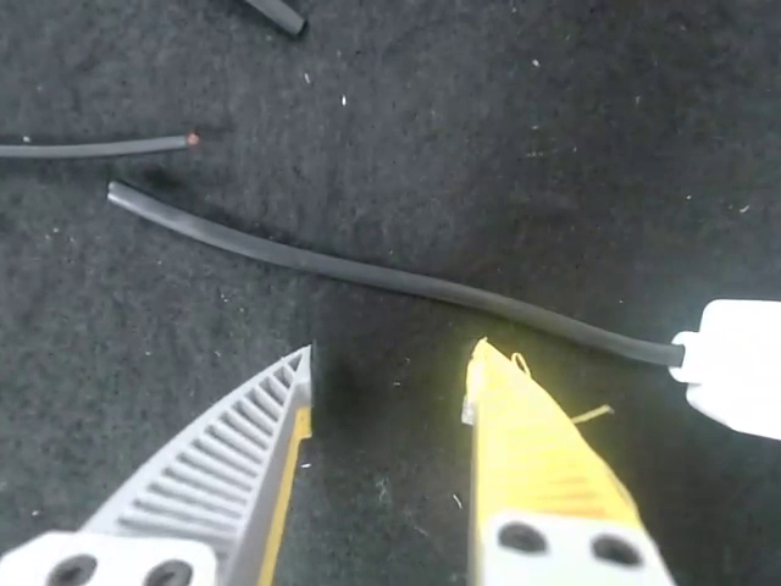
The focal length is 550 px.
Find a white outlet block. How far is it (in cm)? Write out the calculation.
Position in the image: (740, 379)
Edge pixels: (724, 299), (724, 425)
Size in pixels = 425 - 299 = 126 px
Actual size ≈ 2.9 cm
Distance from the camera = focal length × actual size / size in pixels = 550 × 2.9 / 126 = 12.7 cm
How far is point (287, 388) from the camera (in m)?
0.110
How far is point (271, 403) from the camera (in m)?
0.105
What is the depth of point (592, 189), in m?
0.133
